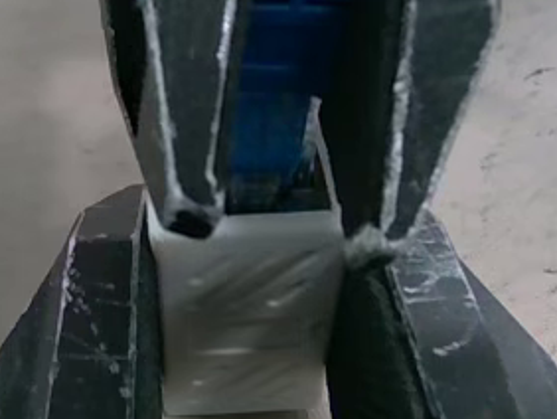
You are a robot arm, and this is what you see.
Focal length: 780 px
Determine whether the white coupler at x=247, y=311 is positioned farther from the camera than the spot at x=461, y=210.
nope
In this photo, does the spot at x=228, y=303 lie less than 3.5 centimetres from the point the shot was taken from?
nope
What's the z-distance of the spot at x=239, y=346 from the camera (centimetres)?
8.6
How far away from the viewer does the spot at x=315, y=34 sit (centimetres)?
7.0
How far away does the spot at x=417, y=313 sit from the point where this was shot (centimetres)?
7.1
